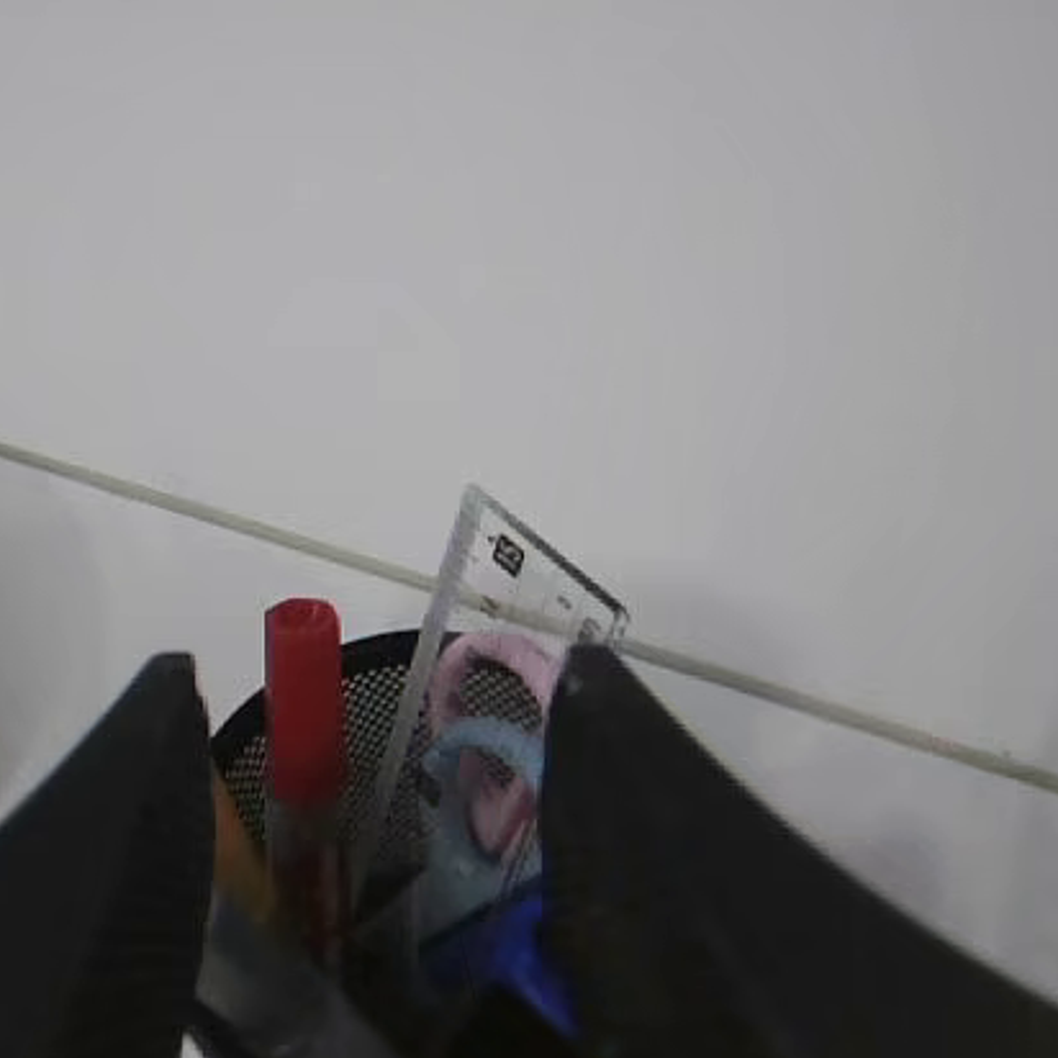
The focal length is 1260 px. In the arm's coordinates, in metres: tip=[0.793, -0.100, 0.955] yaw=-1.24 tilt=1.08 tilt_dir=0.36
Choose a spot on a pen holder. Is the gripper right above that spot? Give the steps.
Pen holder: at (383, 689)
Going straight down, the gripper lands at: (404, 978)
Offset right in the picture: about -0.002 m
Offset up in the picture: about 0.041 m
Picture right, in the arm's axes = (cos(yaw), sin(yaw)) = (cos(-1.24), sin(-1.24)) = (0.325, -0.946)
Picture up, in the arm's axes = (-sin(yaw), cos(yaw)) = (0.946, 0.325)
Move = offset right * picture right + offset up * picture up = -0.002 * (0.325, -0.946) + 0.041 * (0.946, 0.325) = (0.038, 0.015) m
Goal = tip + move = (0.793, -0.100) + (0.038, 0.015) = (0.831, -0.085) m
Length of the move = sqrt(0.038^2 + 0.015^2) = 0.041 m
Lined up (within 0.02 m)? 0.041 >= 0.02, so no
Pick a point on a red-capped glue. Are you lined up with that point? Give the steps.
Red-capped glue: at (306, 717)
Going straight down, the gripper lands at: (404, 978)
Offset right in the picture: about -0.013 m
Offset up in the picture: about 0.029 m
Picture right, in the arm's axes = (cos(yaw), sin(yaw)) = (cos(-1.24), sin(-1.24)) = (0.325, -0.946)
Picture up, in the arm's axes = (-sin(yaw), cos(yaw)) = (0.946, 0.325)
Move = offset right * picture right + offset up * picture up = -0.013 * (0.325, -0.946) + 0.029 * (0.946, 0.325) = (0.023, 0.022) m
Goal = tip + move = (0.793, -0.100) + (0.023, 0.022) = (0.816, -0.078) m
Length of the move = sqrt(0.023^2 + 0.022^2) = 0.032 m
Lined up (within 0.02 m)? 0.032 >= 0.02, so no
